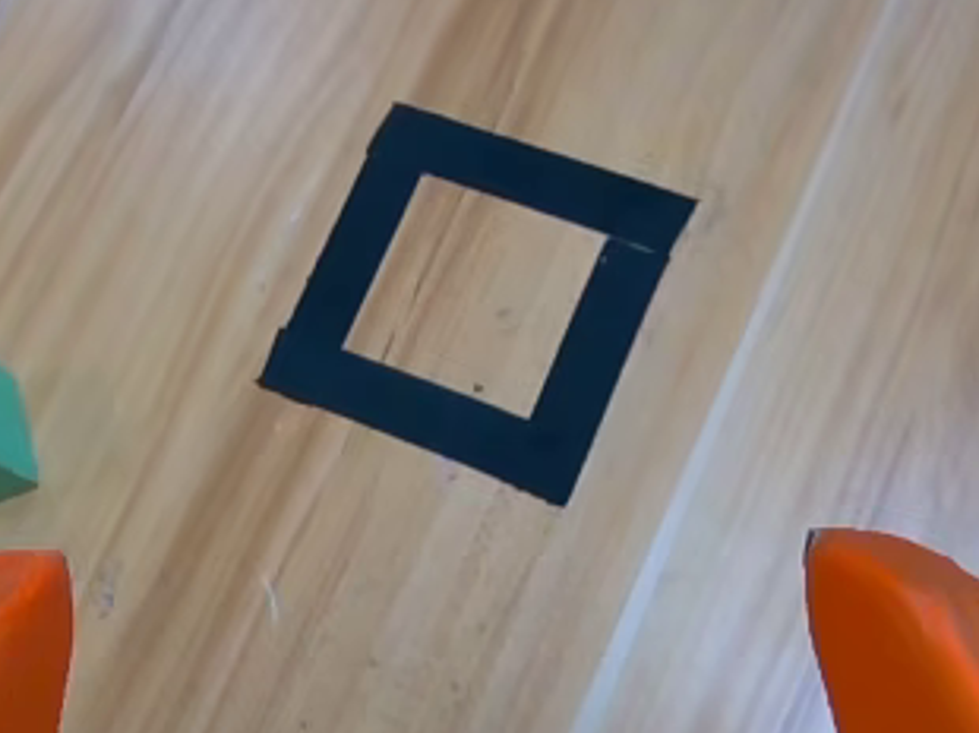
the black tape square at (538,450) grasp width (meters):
0.10
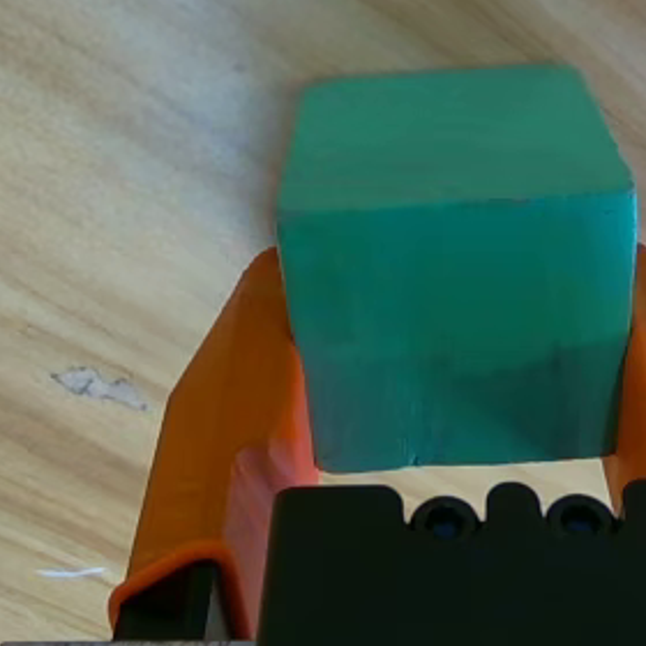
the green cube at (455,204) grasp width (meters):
0.04
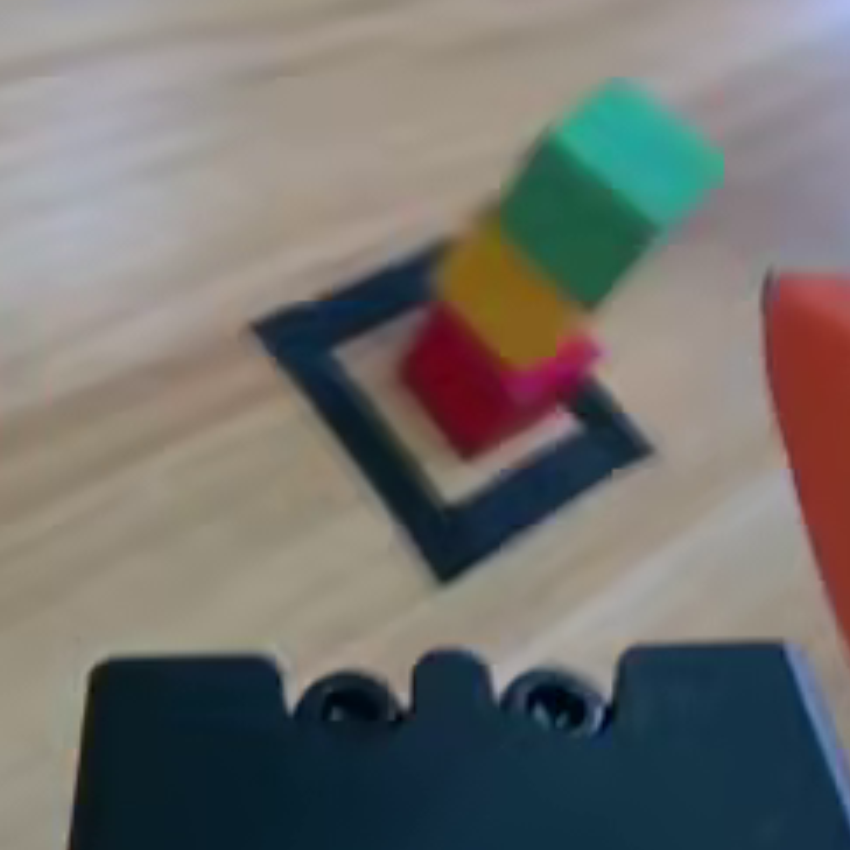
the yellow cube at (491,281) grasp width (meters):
0.04
